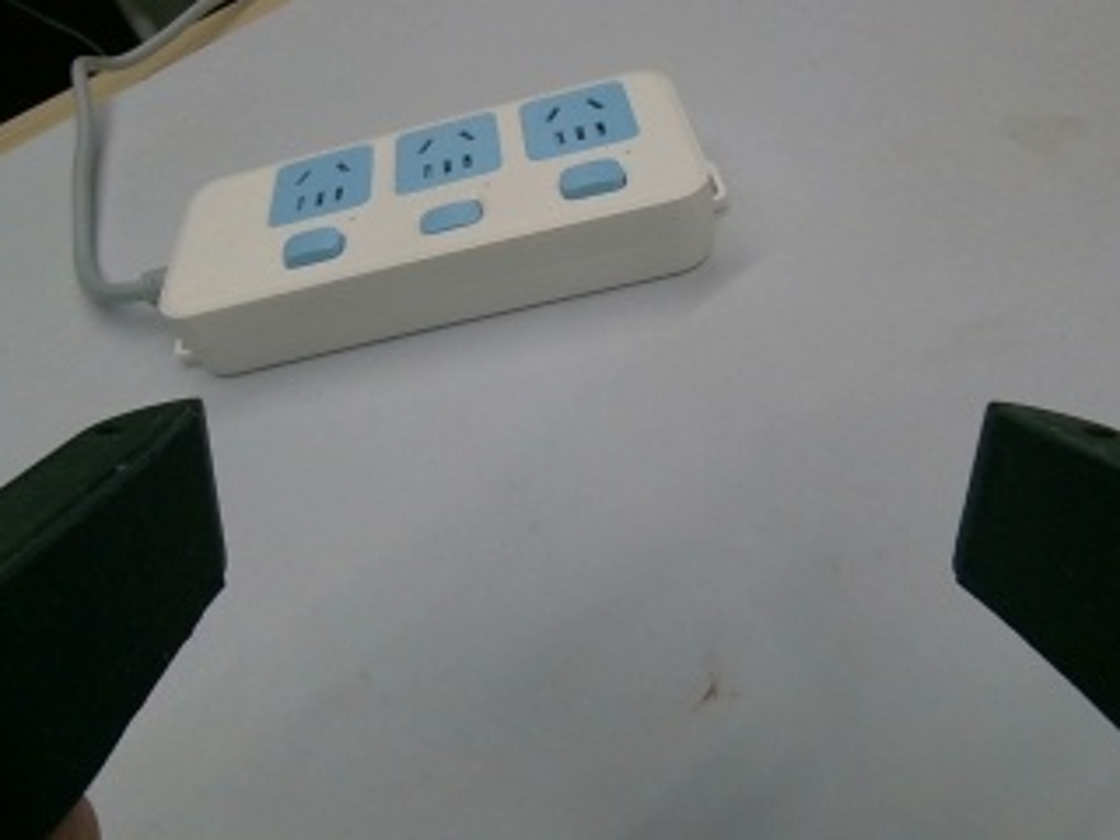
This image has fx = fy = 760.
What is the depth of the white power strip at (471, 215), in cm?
22.6
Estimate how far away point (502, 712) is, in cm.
16.0
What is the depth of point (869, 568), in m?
0.16
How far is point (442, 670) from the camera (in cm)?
16.9
